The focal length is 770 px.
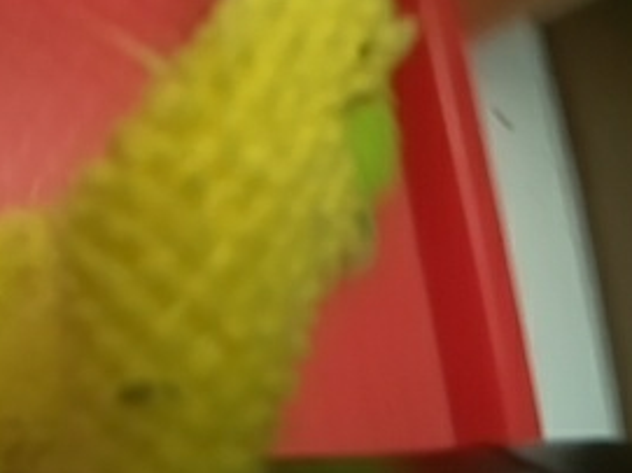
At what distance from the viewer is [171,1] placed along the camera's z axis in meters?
0.204

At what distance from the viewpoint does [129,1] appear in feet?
0.657

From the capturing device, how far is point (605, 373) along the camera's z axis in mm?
250

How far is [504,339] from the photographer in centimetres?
21.0

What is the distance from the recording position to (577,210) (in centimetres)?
24.7

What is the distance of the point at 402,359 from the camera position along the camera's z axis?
223mm

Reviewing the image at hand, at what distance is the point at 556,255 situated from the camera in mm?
246
